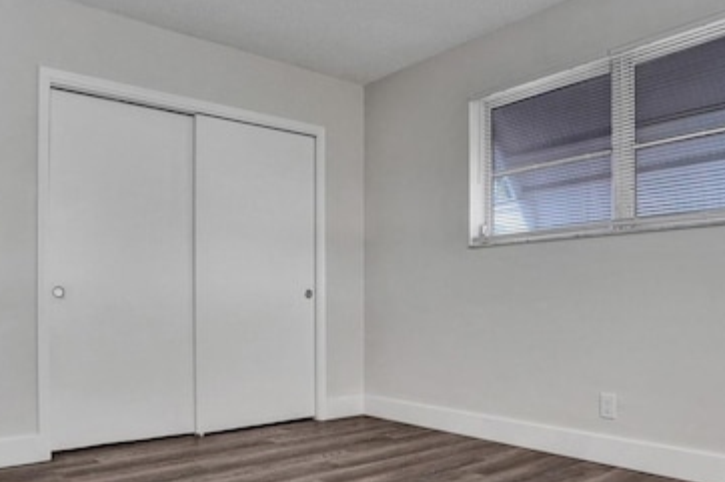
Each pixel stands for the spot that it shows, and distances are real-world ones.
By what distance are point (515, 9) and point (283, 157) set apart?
1.73 metres

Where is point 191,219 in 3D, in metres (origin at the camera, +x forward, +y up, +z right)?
(3.88, 0.13, -1.07)

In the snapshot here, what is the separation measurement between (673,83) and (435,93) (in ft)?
5.13

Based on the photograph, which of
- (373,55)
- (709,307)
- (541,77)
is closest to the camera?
(709,307)

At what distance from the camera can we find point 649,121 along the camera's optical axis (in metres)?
3.12

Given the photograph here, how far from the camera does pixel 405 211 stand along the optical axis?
4.35m

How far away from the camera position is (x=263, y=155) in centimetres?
423

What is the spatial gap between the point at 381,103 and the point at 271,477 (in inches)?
113

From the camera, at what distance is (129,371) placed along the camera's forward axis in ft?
11.6

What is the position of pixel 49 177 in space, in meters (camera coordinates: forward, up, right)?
(3.33, 0.33, -1.68)

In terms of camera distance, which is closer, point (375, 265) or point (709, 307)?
point (709, 307)

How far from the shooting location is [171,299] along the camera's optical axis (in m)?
3.74

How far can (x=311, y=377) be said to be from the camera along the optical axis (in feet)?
14.2

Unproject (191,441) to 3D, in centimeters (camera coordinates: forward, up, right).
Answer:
(360, -121, -103)

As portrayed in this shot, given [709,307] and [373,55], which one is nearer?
[709,307]

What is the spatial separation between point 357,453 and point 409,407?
95 cm

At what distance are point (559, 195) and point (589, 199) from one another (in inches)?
7.7

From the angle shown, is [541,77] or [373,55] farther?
[373,55]

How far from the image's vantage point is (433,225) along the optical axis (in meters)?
4.13

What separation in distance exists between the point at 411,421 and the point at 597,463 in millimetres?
1379

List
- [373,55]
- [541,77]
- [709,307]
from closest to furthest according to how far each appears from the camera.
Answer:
[709,307], [541,77], [373,55]

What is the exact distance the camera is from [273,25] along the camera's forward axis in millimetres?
3792

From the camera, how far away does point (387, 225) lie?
4.48 metres
